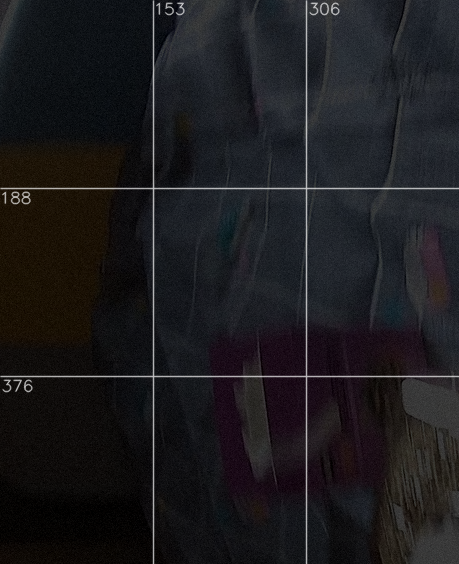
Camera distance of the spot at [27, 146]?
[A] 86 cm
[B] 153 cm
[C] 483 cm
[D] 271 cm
[A] 86 cm
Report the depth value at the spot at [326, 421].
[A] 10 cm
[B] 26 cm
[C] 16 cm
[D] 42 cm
[B] 26 cm
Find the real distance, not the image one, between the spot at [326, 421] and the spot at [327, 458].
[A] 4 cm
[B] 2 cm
[B] 2 cm
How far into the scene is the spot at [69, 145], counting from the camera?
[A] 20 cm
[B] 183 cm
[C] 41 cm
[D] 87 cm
[D] 87 cm
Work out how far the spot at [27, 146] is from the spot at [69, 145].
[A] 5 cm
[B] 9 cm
[B] 9 cm
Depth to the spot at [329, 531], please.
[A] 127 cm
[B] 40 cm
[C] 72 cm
[B] 40 cm
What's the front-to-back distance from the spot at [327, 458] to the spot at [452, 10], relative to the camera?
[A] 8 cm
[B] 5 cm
[B] 5 cm
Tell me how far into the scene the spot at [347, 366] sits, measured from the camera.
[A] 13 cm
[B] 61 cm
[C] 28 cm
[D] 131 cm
[C] 28 cm
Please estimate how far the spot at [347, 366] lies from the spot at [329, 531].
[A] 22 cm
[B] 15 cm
[A] 22 cm
